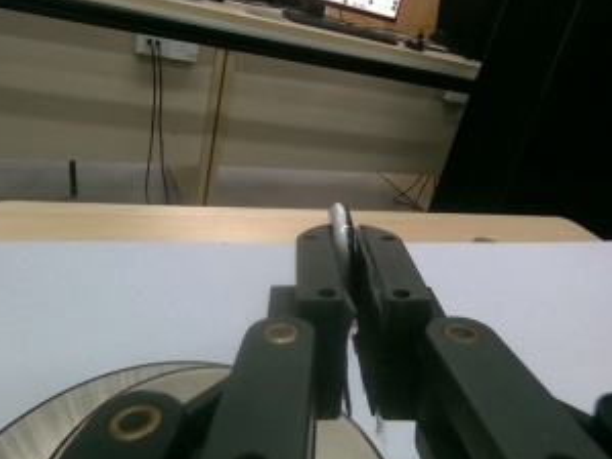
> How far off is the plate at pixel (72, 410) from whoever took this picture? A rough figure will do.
190 millimetres
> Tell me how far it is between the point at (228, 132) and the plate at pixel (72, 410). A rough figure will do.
1332 millimetres
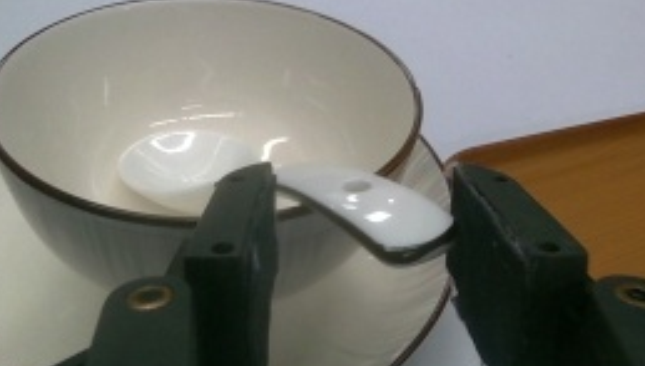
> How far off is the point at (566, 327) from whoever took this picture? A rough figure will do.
73 millimetres
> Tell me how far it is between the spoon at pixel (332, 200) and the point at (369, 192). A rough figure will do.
6 millimetres
